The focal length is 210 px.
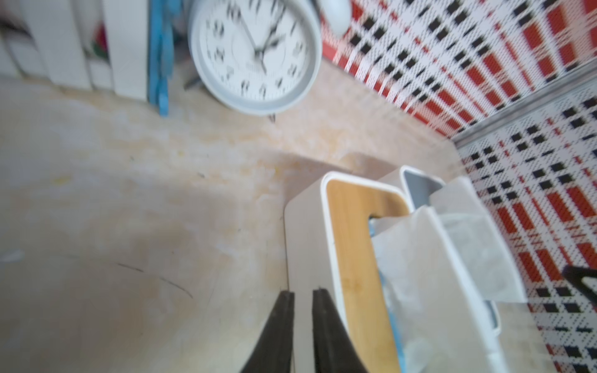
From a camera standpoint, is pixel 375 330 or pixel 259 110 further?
pixel 259 110

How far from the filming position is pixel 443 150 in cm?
57.3

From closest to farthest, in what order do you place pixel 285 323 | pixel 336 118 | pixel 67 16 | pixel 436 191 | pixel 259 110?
pixel 285 323 → pixel 67 16 → pixel 259 110 → pixel 436 191 → pixel 336 118

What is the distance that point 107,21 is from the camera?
0.380 feet

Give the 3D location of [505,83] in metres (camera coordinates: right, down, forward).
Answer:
(0.514, -0.239, 0.528)

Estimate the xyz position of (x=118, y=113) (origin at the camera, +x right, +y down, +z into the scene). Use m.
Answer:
(-0.135, -0.049, 0.154)

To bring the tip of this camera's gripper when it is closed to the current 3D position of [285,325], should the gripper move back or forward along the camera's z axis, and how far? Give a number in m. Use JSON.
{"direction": "back", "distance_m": 0.024}

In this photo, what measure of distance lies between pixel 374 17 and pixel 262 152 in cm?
35.6

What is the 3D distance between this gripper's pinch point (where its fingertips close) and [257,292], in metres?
0.080

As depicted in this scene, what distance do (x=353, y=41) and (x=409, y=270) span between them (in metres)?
0.424

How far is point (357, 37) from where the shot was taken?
41.6 centimetres

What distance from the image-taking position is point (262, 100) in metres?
0.209

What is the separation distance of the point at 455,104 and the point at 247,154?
62.9cm

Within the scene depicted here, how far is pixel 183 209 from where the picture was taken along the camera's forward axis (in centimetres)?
15.5

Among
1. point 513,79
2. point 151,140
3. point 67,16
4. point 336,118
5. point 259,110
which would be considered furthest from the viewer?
point 513,79

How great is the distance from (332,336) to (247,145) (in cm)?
17.6

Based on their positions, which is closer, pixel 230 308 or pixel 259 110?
pixel 230 308

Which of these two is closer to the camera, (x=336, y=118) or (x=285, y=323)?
(x=285, y=323)

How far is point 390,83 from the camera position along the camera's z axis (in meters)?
0.510

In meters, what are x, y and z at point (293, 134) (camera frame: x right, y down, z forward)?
(-0.009, -0.057, 0.255)

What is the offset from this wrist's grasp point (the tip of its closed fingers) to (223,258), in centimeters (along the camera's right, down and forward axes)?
(-5.9, 0.1, 6.2)

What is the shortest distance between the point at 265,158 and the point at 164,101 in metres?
0.094

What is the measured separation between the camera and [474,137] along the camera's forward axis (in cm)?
66.6

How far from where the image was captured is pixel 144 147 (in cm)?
15.5

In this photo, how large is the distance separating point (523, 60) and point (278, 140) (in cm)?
62.4

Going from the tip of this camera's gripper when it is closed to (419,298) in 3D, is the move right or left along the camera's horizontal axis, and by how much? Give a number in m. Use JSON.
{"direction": "right", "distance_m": 0.082}

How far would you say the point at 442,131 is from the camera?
66.4 centimetres
